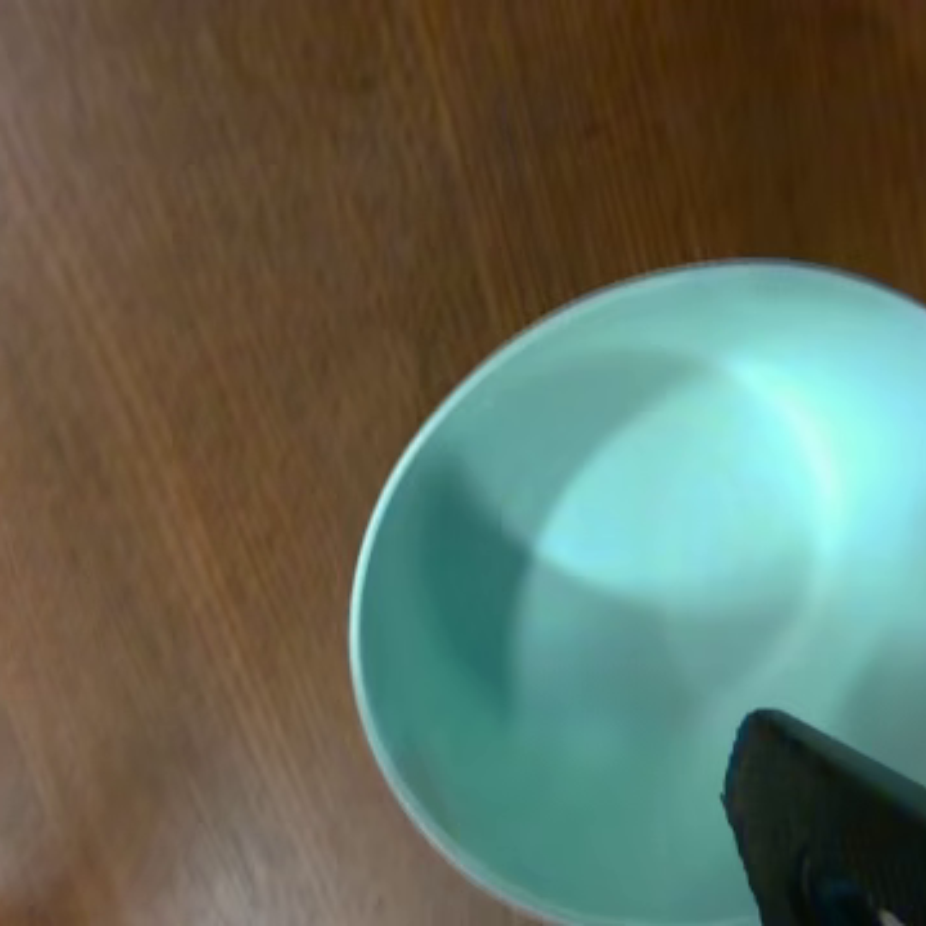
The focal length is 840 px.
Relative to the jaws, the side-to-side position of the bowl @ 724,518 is 84 mm to the right.
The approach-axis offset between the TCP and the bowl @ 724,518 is 88 mm.
